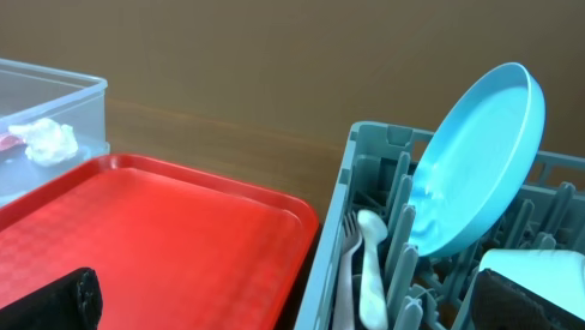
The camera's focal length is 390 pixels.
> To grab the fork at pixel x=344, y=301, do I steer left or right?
Right
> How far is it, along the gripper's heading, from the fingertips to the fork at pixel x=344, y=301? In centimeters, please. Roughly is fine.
15 centimeters
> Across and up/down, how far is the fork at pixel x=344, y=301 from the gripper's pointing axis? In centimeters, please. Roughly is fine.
Right by 4 centimeters, down by 16 centimeters
